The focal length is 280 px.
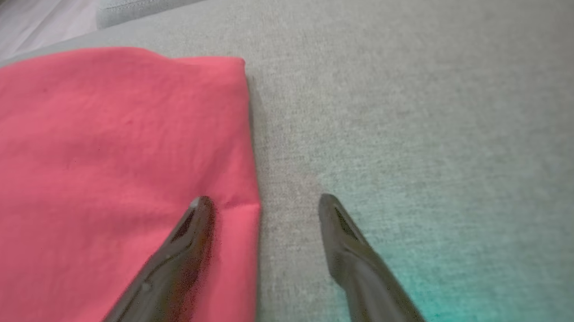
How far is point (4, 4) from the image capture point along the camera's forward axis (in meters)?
1.916

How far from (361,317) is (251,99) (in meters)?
0.106

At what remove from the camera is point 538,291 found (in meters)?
0.080

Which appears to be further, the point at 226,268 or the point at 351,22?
the point at 351,22

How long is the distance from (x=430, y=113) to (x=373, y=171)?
3.9cm

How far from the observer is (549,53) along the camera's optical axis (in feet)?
0.459

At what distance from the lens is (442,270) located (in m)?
0.085

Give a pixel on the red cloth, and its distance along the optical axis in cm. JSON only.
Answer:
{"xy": [69, 181], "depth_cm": 8.7}

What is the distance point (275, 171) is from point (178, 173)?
0.123 ft

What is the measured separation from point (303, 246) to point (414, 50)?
11.8cm

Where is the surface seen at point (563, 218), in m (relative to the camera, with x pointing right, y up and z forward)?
(0.088, -0.018, 0.091)

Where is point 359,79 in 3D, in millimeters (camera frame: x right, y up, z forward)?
(34, 39, 140)

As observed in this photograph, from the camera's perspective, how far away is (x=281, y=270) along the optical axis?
8.9 cm

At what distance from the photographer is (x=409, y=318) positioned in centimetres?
6.1

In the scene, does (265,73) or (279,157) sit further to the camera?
(265,73)

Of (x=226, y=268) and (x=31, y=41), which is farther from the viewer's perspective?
(x=31, y=41)

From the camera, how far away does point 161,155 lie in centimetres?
9.7

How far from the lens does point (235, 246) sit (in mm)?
88
